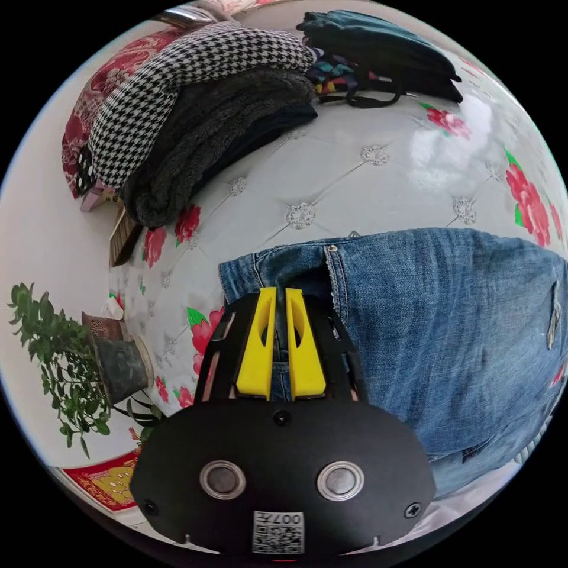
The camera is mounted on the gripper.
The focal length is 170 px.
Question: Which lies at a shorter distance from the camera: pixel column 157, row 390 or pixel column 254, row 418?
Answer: pixel column 254, row 418

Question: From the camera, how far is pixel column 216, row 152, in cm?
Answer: 19.1

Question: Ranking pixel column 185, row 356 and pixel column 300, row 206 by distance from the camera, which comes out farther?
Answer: pixel column 185, row 356

